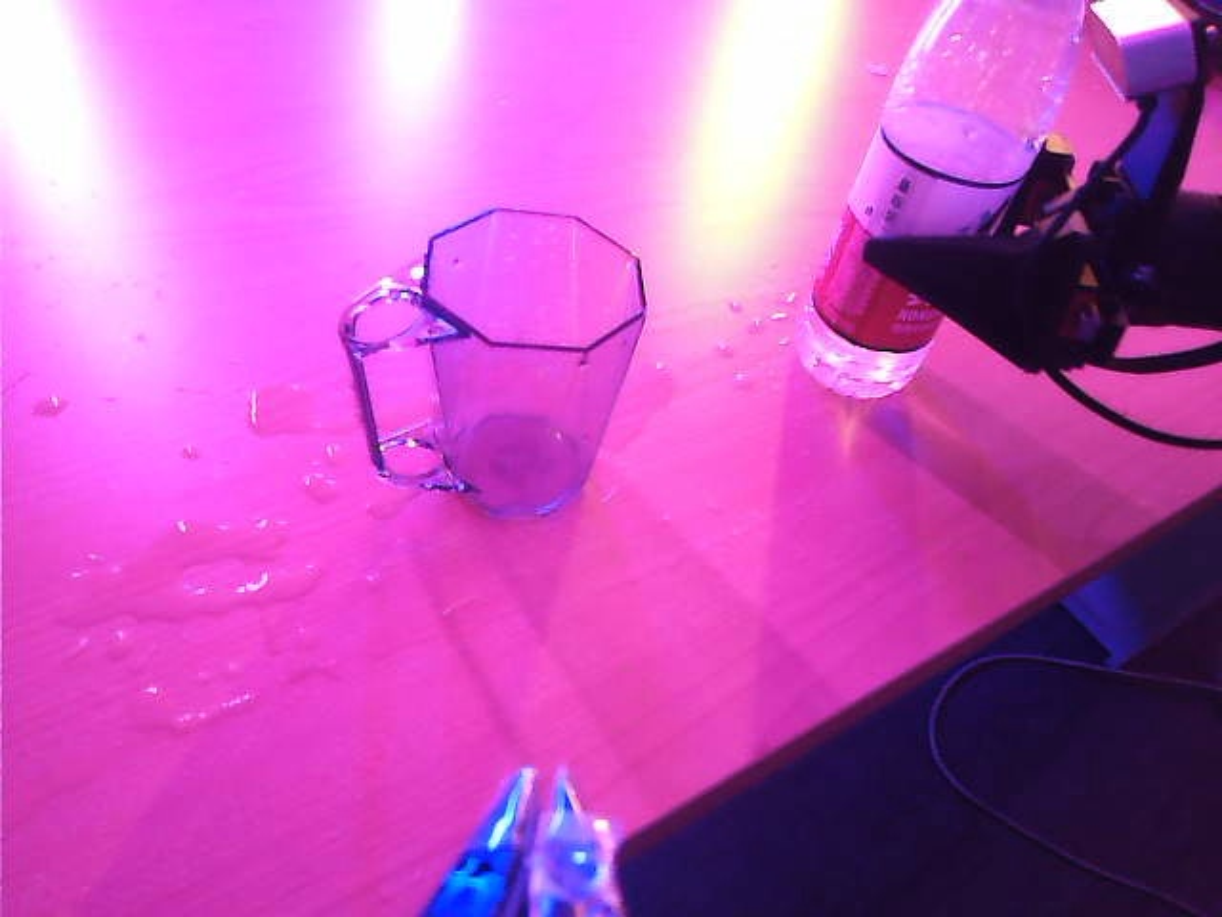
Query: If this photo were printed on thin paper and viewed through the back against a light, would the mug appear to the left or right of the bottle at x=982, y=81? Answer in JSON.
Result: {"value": "right"}
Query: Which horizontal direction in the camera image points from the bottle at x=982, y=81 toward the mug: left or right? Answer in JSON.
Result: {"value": "left"}
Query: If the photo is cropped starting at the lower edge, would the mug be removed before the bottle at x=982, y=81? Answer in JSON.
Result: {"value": "yes"}
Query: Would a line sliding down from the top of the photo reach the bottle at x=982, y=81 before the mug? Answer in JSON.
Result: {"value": "yes"}
